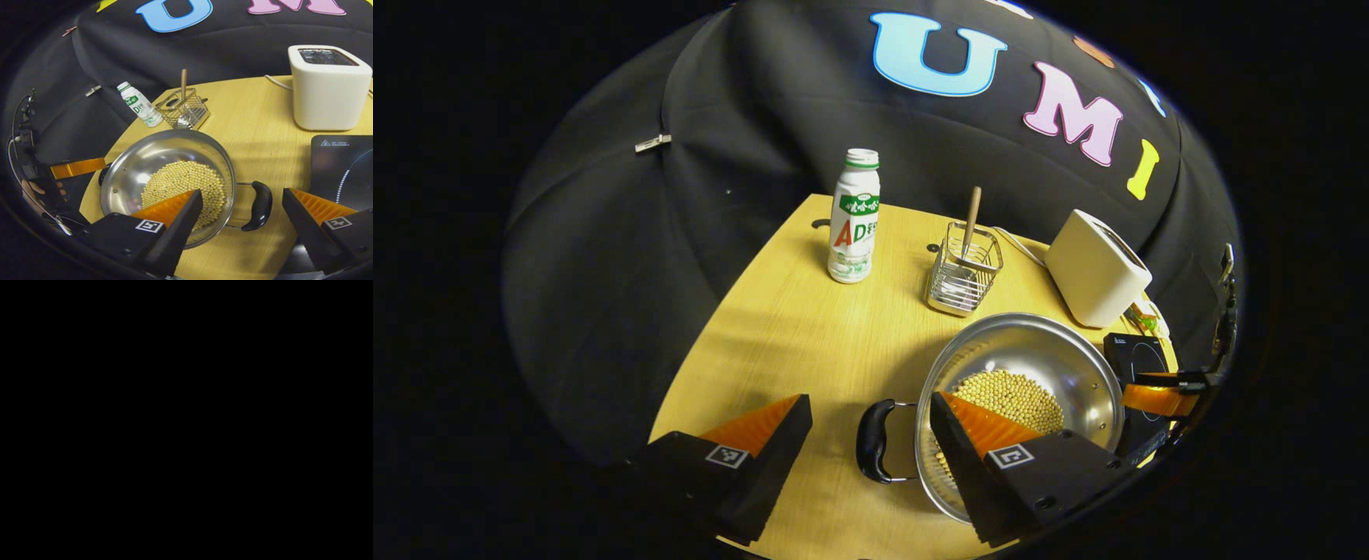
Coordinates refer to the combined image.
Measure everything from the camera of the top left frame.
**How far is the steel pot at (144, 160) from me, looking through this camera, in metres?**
0.35

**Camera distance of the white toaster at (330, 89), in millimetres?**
124

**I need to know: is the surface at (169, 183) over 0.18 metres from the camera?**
Yes

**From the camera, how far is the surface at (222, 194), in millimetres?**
227

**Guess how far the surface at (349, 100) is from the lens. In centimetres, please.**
11

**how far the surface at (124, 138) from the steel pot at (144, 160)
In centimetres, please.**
40

